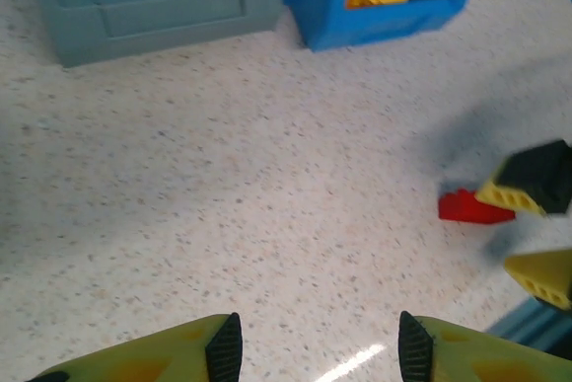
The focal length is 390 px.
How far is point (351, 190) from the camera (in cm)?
32.9
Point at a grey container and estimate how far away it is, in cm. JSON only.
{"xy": [106, 16], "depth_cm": 22.8}
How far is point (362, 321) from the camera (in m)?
0.306
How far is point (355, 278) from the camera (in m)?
0.312
